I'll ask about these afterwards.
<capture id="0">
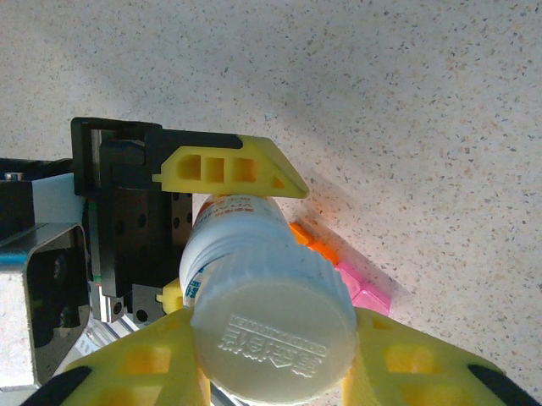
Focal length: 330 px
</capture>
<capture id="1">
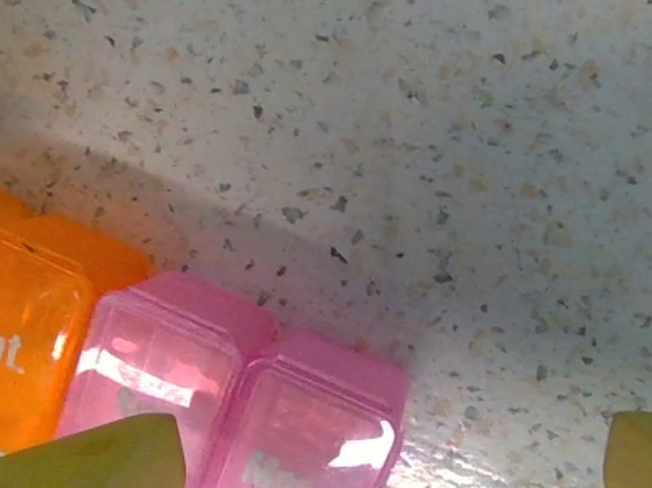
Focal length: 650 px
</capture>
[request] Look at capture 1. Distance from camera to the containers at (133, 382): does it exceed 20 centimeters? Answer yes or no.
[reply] no
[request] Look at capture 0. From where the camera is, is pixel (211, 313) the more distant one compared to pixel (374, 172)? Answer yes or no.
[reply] no
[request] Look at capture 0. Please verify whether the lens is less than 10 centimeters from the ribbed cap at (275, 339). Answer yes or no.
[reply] yes
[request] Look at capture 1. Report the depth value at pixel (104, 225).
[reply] roughly 13.8 centimeters
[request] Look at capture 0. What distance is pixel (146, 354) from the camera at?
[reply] roughly 7.0 centimeters
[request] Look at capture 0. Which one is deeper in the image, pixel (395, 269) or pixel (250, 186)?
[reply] pixel (395, 269)
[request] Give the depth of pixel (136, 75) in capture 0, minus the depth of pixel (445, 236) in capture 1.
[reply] 24.6 centimeters
